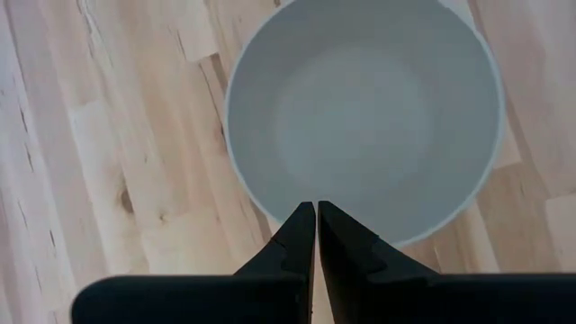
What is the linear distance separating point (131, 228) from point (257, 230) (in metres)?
0.131

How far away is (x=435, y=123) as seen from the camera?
9.05 inches

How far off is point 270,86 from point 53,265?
0.298 m

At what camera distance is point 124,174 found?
0.965 ft

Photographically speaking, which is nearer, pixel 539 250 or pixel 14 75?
pixel 539 250

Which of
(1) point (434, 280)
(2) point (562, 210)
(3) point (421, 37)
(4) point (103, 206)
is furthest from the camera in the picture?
(4) point (103, 206)

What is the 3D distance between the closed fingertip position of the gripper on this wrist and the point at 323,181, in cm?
14.8

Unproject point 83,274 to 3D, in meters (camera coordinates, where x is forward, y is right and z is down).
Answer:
(0.301, -0.216, 0.114)

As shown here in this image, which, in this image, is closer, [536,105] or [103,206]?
[536,105]

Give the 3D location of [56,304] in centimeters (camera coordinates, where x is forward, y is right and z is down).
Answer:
(30.5, -24.8, 14.7)

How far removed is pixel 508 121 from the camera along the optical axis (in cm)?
24.1

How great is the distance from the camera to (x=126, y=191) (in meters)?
0.293

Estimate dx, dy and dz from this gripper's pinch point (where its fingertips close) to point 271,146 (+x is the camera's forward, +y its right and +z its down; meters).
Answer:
(0.144, -0.027, -0.036)

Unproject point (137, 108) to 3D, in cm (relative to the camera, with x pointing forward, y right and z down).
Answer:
(29.3, -15.5, -5.7)

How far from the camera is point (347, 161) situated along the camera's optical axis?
254 mm

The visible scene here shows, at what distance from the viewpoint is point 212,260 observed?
0.279 m

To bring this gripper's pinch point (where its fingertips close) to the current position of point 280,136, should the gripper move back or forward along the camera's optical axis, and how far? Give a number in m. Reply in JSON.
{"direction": "forward", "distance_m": 0.149}

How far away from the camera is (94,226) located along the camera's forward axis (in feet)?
0.980

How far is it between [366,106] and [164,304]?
24.2 cm

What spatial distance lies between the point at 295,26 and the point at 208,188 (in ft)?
0.537

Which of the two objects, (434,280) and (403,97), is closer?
(434,280)

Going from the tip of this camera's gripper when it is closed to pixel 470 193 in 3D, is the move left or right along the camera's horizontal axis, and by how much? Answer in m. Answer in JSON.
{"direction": "right", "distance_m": 0.103}

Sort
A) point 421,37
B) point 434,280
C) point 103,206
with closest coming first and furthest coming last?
1. point 434,280
2. point 421,37
3. point 103,206

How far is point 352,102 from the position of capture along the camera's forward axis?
0.254 metres

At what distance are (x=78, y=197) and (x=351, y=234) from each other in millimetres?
328

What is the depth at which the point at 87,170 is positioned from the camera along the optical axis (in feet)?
0.986

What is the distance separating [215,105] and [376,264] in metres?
0.249
